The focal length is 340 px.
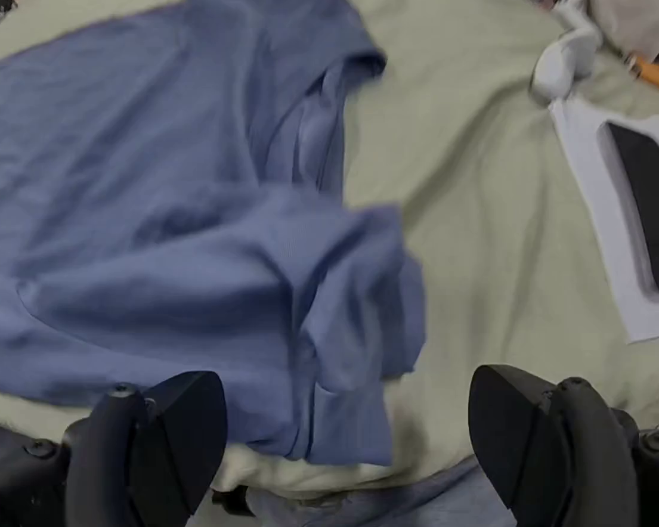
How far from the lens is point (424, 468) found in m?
0.14

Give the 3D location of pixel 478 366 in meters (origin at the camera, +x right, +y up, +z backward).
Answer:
(0.068, -0.050, -0.145)

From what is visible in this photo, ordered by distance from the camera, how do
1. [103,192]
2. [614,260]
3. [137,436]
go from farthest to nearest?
1. [103,192]
2. [614,260]
3. [137,436]

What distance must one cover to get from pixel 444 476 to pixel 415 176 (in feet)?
0.56

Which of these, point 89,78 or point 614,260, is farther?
point 89,78

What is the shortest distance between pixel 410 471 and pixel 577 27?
0.53 m

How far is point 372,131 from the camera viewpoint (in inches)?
8.59

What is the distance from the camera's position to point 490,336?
15.9cm

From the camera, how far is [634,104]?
0.24m

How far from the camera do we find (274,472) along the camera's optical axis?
135mm

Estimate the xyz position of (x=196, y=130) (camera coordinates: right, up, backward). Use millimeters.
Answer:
(-98, 93, -221)

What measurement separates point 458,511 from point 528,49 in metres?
0.41

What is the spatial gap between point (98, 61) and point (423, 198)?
0.37 metres

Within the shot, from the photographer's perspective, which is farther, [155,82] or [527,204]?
[155,82]

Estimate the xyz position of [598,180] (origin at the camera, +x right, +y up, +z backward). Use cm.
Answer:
(20.7, 5.8, -20.0)

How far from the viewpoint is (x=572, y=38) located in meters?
0.22

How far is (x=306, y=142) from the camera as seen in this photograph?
0.695 ft

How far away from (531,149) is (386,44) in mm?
163

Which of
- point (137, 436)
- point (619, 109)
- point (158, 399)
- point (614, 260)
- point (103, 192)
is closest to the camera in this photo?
point (137, 436)

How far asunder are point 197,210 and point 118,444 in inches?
5.36

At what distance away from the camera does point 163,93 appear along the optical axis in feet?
0.79

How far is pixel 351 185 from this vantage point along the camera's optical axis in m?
0.20

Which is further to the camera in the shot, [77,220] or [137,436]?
[77,220]
